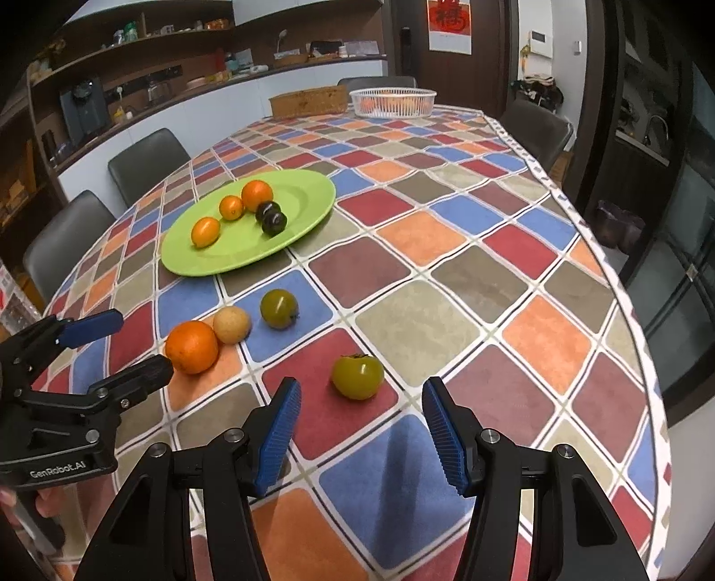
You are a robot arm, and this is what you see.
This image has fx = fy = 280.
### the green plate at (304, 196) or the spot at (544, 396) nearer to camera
the spot at (544, 396)

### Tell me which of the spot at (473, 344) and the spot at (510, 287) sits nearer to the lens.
the spot at (473, 344)

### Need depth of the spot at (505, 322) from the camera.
18.5 centimeters

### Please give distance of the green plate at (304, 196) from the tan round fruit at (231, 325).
19.5 centimeters

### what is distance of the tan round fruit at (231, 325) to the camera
17.6 centimeters

